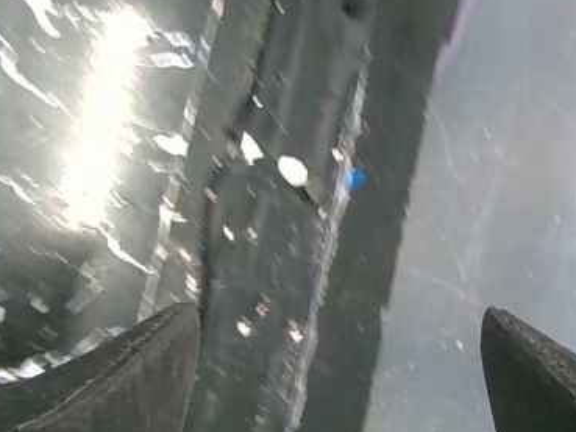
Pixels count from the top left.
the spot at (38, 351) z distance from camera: 27.9 centimeters
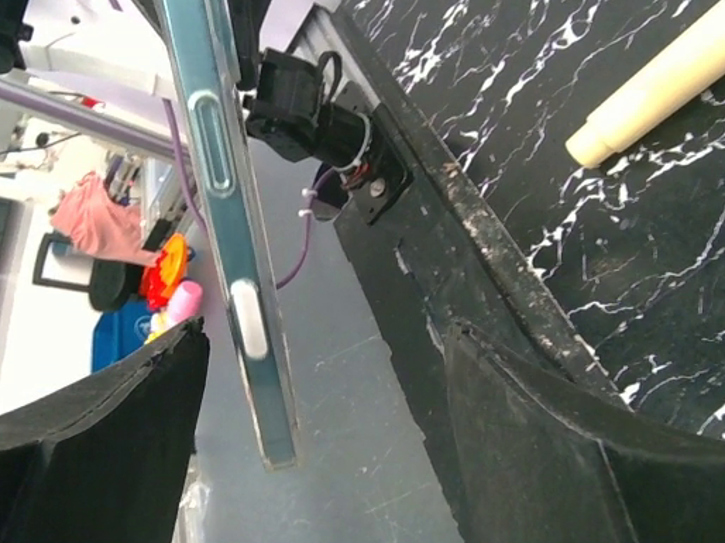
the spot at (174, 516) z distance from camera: 11.5 centimeters
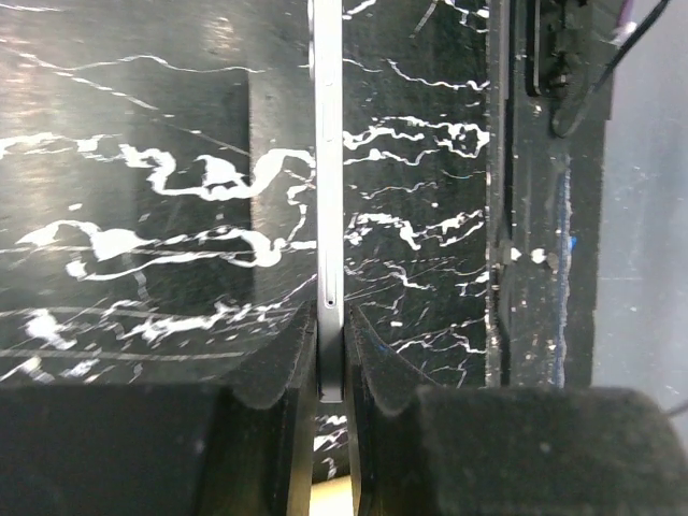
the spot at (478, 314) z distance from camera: 32.9 centimeters
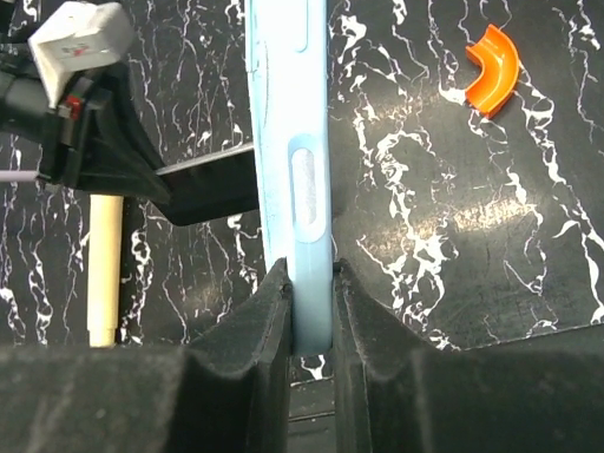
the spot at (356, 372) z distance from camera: 6.8 centimeters
